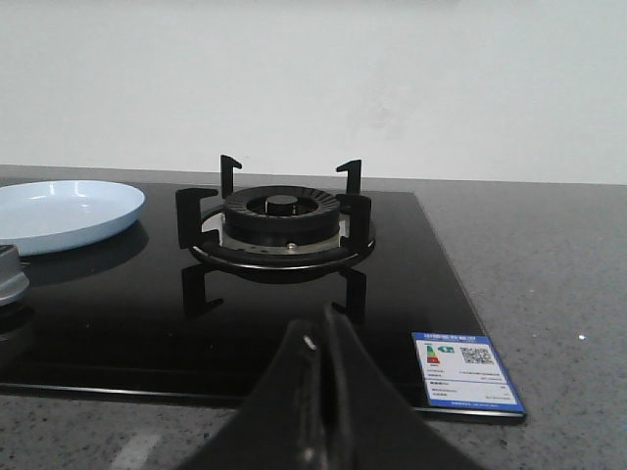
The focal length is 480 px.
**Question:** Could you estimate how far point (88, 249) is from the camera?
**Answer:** 42.2 cm

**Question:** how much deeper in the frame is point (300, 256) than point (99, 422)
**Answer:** 15.6 cm

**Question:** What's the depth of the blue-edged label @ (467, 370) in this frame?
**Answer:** 26.5 cm

